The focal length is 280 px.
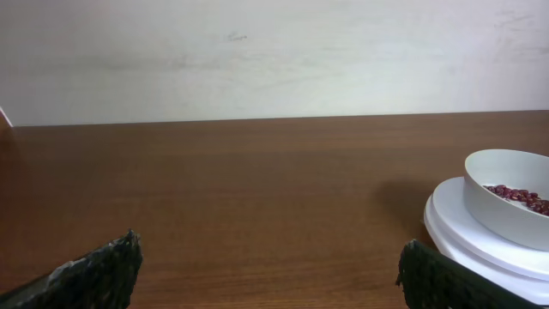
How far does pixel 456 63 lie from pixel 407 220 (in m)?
0.42

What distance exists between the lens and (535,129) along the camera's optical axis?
55.4cm

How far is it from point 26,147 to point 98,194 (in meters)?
0.27

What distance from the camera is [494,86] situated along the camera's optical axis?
606 mm

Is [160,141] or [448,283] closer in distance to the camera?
[448,283]

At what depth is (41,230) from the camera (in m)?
0.34

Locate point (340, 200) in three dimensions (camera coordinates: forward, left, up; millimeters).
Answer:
(378, -90, -61)

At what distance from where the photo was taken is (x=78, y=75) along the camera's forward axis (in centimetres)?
56.7

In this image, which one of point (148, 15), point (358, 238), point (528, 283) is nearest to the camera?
point (528, 283)

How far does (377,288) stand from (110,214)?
332 mm

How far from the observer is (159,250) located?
31.0 centimetres

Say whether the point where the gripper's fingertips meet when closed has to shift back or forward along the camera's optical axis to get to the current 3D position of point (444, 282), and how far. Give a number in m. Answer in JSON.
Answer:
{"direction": "back", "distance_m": 0.020}

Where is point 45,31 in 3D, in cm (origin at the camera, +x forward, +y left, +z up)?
(52.4, 43.7, 23.6)

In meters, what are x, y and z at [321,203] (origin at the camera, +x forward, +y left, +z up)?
(0.373, -0.062, -0.065)

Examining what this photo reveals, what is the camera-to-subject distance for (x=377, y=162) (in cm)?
45.8

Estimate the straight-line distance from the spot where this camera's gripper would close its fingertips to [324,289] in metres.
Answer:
0.20

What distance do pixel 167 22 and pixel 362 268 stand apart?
0.53m

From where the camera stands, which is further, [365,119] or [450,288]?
[365,119]

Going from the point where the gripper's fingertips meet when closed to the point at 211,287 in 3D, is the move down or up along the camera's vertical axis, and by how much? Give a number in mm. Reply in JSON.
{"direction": "down", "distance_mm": 95}

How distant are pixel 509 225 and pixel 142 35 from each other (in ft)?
2.04

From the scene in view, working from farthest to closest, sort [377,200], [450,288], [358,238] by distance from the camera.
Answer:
1. [377,200]
2. [358,238]
3. [450,288]

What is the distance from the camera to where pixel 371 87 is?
59.9 centimetres

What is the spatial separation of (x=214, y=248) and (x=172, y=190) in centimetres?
13.3

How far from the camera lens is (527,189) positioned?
312 mm

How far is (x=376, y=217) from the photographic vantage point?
1.144ft

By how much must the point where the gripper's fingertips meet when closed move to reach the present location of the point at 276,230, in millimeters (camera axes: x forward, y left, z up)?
(238, -3, -56)
